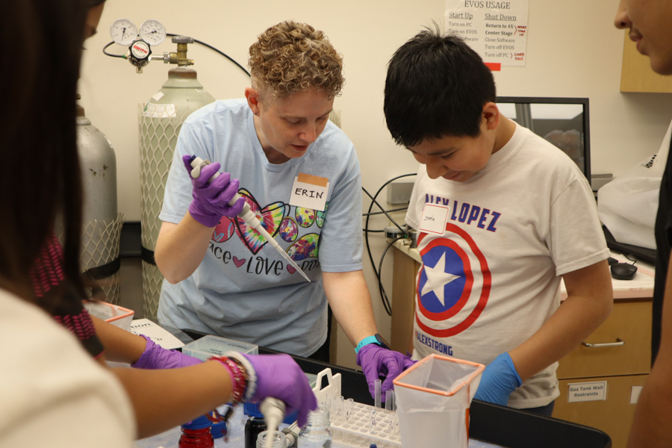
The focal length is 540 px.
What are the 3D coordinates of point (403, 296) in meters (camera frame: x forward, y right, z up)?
(2.48, 0.31, -0.33)

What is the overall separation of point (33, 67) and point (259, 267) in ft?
3.46

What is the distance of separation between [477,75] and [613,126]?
6.37 feet

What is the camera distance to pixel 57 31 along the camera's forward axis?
423mm

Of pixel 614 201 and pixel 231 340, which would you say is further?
pixel 614 201

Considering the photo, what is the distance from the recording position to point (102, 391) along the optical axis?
38cm

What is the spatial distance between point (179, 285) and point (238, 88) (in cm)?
116

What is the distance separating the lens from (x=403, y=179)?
8.55 ft

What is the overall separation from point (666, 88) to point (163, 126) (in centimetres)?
223

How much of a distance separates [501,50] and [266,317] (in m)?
1.82

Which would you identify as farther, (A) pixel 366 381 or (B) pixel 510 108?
(B) pixel 510 108

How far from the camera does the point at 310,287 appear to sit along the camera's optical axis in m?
1.54

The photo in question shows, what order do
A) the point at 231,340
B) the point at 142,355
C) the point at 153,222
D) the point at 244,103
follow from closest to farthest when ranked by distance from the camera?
1. the point at 142,355
2. the point at 231,340
3. the point at 244,103
4. the point at 153,222

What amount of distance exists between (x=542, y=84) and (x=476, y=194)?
5.52 feet

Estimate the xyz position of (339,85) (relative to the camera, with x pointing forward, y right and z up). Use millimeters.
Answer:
(1332, 8, 340)

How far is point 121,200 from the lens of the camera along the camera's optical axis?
240cm

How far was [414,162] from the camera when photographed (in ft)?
8.58

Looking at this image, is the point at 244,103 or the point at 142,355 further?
the point at 244,103

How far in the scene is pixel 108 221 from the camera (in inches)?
83.3

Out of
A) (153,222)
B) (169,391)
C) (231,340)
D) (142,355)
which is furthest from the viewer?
(153,222)

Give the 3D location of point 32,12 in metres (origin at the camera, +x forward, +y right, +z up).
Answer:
(0.40, -0.22, 0.16)

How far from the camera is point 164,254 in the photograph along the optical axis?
1.37 metres

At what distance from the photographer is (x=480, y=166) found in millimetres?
1177
